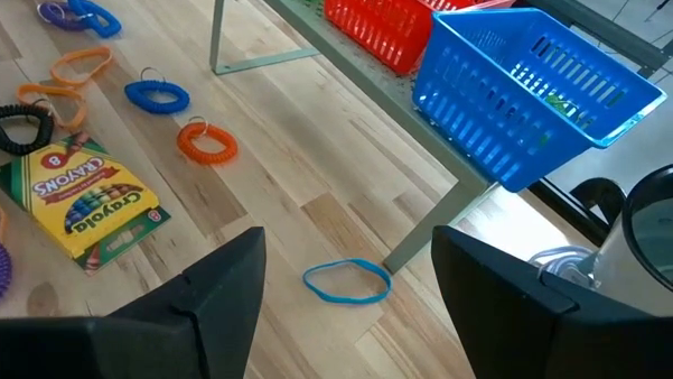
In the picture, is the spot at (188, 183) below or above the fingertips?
above
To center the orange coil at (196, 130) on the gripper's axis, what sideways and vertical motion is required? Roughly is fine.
left: 0.14 meters / down: 0.03 meters
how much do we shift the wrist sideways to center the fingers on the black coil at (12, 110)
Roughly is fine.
left: 0.28 meters
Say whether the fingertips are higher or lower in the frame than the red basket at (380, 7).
lower
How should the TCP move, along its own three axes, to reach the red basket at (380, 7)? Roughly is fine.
right: 0.03 meters / up: 0.08 meters / forward: 0.18 meters
